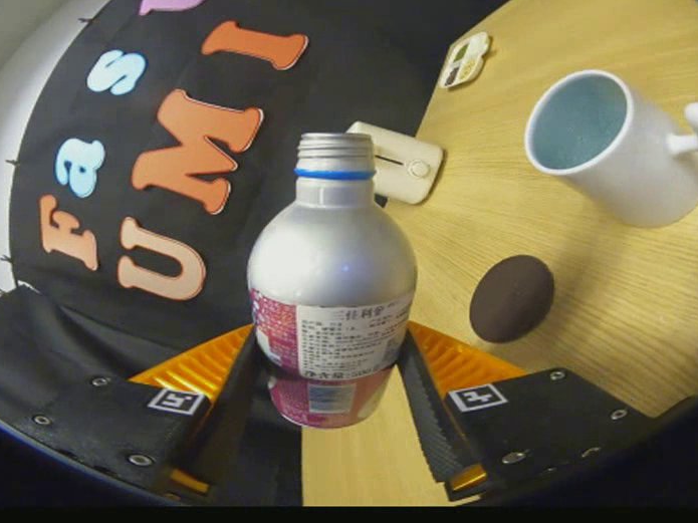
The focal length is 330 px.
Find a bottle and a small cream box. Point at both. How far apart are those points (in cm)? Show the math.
Bottle: pixel (331, 280), depth ≈ 9.9 cm
Small cream box: pixel (405, 170), depth ≈ 49.4 cm
Gap in the image plane ≈ 16.6 cm
Depth gap = 49.4 − 9.9 = 39.5 cm
Total distance = √(gap in the image plane² + depth gap²) = √(16.6² + 39.5²) = 42.8 cm
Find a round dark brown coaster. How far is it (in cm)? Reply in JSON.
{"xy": [511, 298], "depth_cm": 26.5}
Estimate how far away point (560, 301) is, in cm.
20.7
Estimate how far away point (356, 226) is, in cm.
10.7
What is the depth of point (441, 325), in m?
0.36
